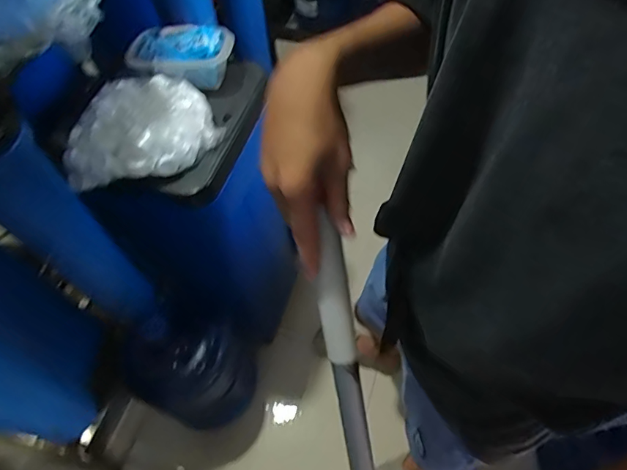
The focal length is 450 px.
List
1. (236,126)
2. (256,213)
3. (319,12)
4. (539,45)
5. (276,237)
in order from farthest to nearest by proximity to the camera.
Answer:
(319,12) > (276,237) > (256,213) > (236,126) > (539,45)

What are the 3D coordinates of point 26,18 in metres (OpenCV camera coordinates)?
(-0.320, -0.242, 0.503)

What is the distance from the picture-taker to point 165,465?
1257 millimetres

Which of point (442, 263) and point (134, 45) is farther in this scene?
point (134, 45)

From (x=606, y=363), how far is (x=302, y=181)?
216 millimetres

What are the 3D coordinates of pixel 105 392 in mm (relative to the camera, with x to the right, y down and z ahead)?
(-529, 399, 1142)

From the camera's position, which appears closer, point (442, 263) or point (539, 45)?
point (539, 45)

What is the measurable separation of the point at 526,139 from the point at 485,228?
0.08 metres

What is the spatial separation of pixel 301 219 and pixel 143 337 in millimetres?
717

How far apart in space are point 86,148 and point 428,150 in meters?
0.54

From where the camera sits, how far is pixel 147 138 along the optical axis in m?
0.67

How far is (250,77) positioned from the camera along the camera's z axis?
82.2 cm

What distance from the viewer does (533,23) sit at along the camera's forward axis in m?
0.21

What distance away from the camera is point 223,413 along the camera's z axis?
112.7 cm

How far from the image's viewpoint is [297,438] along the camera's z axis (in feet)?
4.06

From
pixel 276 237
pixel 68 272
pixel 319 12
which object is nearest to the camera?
pixel 276 237

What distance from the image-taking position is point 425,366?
0.53m

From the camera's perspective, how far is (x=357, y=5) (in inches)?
77.87

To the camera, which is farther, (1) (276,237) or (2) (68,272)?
(2) (68,272)

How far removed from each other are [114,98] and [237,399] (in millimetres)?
789

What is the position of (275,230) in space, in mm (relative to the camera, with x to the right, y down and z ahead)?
(-94, -10, 1101)

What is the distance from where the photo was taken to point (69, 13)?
0.53 meters

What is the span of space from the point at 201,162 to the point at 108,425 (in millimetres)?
852
